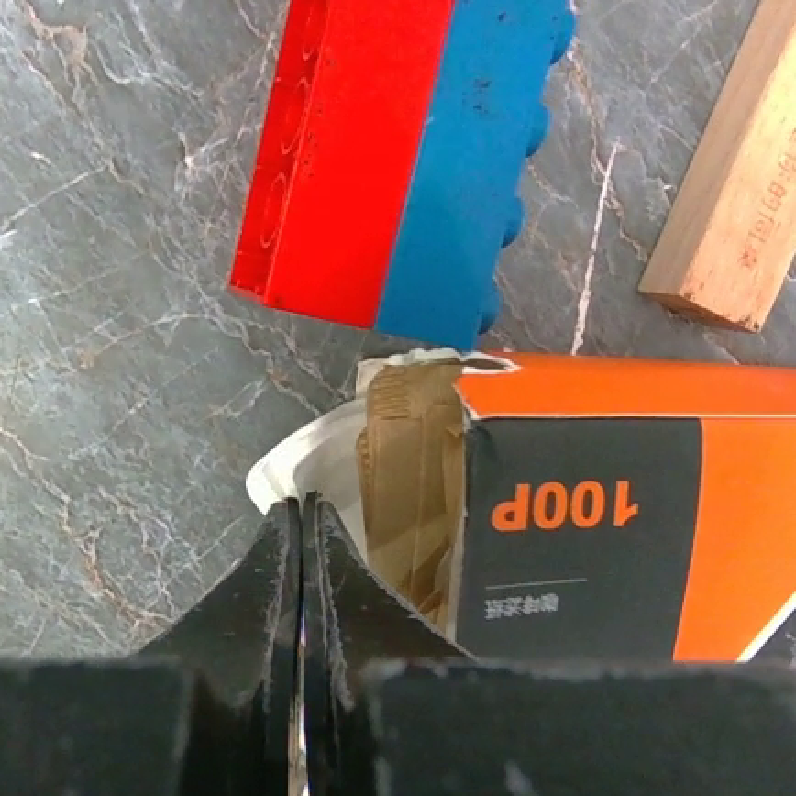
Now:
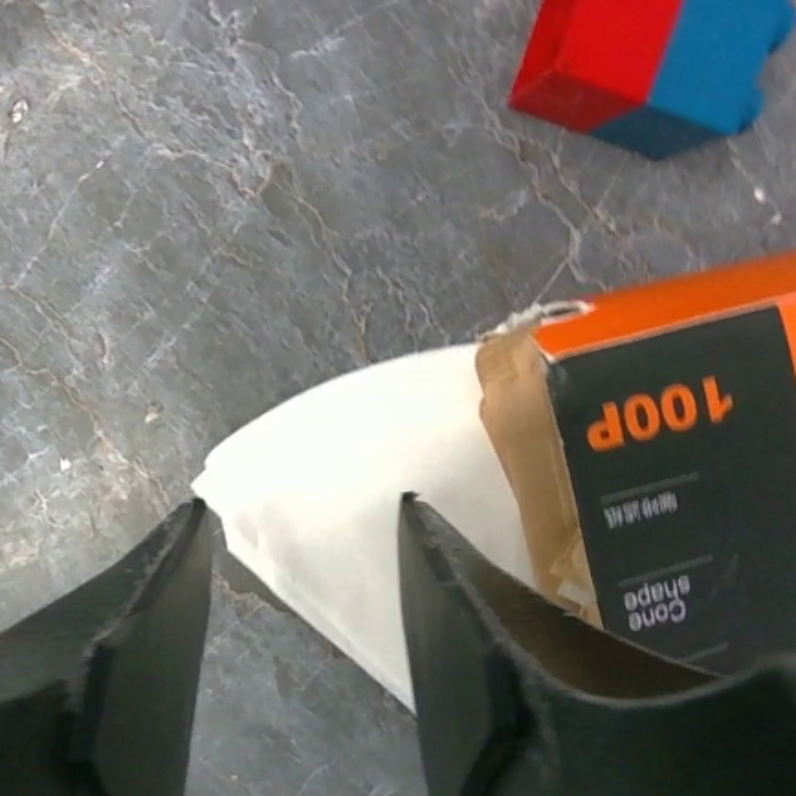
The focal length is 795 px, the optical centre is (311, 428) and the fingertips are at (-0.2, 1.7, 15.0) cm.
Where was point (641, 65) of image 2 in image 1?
[363, 294]
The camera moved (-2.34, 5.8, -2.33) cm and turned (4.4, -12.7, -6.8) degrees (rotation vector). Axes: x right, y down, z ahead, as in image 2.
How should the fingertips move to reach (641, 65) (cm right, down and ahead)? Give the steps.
Match in image 1: (363, 294)
Lens distortion: small
Corrected for the turn = (363, 294) rotated by (-4.4, 12.7, 6.8) degrees = (557, 370)
Parallax in y = 370 - 65 = 305 px
Pixels from centre = 370 - 428 = -58 px
Depth = (focal length · move down - pixels from centre · move ahead) / parallax = (795 · 5.8 - (-58) · (-2.33)) / 305 = (4611 - 135.14) / 305 = 4475.86 / 305 = 14.7 cm
Right of the camera = (x - centre x) · depth / focal length = (641 - 311) · 14.7 / 795 = 6.1 cm
Down from the camera = (y - centre y) · depth / focal length = (65 - 428) · 14.7 / 795 = -6.7 cm
From the fingertips = (right, down, depth) - fingertips = (6.1, -6.7, 14.7) - (-0.2, 1.7, 15.0) = (6.3, -8.4, -0.3) cm
Is that point where the fingertips would close? no
